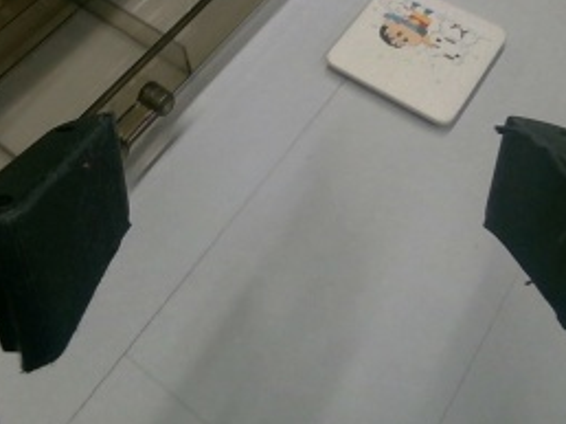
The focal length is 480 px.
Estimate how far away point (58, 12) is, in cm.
21.5
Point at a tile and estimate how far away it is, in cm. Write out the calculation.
Pixel: (415, 49)
Edge pixels: (358, 16), (479, 82)
Apparent size = √((479 - 358)² + (82 - 16)²) = 138 px
Real size ≈ 5.8 cm
Depth = focal length · real size / apparent size = 480 · 5.8 / 138 = 20.2 cm
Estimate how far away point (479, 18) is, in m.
0.20
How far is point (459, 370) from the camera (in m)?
0.15
